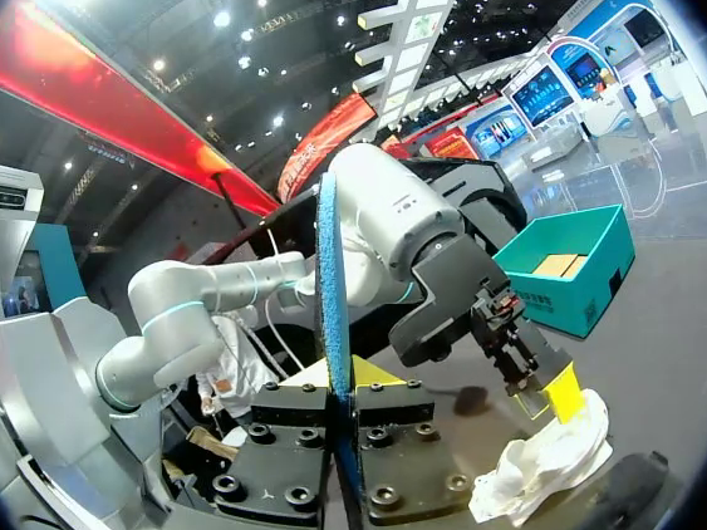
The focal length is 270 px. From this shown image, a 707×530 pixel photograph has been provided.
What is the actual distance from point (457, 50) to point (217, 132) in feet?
22.894

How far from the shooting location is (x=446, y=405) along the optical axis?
501 millimetres

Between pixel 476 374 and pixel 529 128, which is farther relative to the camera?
pixel 529 128

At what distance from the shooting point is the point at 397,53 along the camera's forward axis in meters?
4.930

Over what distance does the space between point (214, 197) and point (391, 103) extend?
18.536 ft

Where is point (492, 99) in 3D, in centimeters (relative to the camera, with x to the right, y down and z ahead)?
(455.5, -527.3, 651.5)

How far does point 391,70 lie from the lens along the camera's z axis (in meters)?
5.571

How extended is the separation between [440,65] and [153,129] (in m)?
7.659

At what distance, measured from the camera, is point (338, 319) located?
0.316 feet

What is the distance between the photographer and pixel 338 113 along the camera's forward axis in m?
6.079

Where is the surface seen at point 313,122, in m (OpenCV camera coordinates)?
(-1.092, -3.983, 6.637)

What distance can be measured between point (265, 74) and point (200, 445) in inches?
250.85

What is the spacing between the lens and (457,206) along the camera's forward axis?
271.6 centimetres

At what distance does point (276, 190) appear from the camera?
688.2 cm

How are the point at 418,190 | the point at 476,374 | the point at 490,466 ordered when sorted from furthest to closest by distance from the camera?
the point at 476,374
the point at 490,466
the point at 418,190

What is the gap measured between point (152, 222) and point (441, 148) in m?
8.313

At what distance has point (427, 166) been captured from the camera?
9.082 ft

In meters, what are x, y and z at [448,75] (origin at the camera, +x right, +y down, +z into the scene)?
(3.089, -5.939, 6.481)

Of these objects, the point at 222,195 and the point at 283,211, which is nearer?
the point at 283,211

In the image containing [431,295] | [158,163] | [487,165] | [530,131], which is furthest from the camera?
[530,131]

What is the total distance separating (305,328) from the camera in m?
2.675

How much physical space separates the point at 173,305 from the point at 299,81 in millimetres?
6586

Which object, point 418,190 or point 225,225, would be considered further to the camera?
point 225,225
